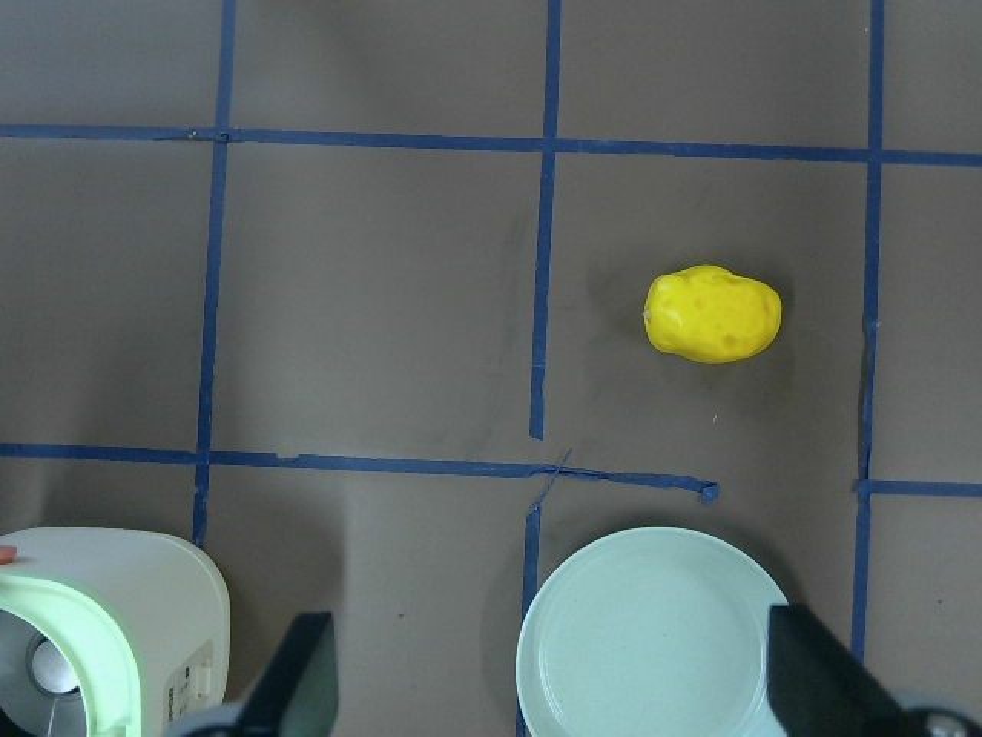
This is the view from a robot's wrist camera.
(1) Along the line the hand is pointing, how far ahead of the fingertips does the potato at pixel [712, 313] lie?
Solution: I'd say 12.1 inches.
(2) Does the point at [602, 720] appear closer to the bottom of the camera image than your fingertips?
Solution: Yes.
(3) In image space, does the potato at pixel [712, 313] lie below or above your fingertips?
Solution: The potato at pixel [712, 313] appears above the fingertips in the image.
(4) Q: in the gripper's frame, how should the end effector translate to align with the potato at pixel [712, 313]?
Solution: Go 5.1 inches to the right and 2.6 inches up.
